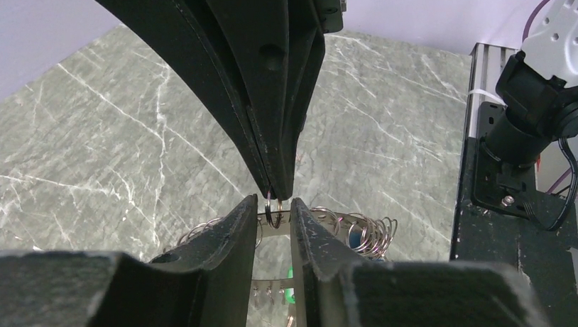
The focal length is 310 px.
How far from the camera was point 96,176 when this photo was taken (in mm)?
401

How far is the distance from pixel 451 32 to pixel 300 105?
596 mm

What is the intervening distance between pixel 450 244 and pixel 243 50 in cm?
34.3

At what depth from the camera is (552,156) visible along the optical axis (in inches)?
16.55

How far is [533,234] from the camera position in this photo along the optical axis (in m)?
0.344

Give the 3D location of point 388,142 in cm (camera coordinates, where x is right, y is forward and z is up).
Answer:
(14.2, 43.9, 2.9)

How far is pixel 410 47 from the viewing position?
595mm

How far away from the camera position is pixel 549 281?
1.022ft

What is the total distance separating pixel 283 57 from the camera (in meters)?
0.094

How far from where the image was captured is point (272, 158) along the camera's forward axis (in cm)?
12.9

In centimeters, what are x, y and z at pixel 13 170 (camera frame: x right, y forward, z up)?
(-37.4, 40.7, -1.0)

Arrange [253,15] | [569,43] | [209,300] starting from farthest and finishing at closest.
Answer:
[569,43] > [253,15] > [209,300]

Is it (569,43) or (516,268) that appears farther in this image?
(516,268)

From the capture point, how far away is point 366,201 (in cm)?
37.8

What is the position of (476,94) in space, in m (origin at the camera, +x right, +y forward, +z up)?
(0.306, 0.501, 0.113)

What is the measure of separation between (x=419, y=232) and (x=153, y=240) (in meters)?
0.304

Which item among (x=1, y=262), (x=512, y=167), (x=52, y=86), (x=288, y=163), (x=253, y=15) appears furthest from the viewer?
(x=52, y=86)

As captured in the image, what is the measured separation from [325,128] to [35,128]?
440mm

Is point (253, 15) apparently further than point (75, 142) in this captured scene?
No

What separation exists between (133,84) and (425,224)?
50.4cm

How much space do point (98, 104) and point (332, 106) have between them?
378mm

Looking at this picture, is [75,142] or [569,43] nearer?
[569,43]

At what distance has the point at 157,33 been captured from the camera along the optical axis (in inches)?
3.46
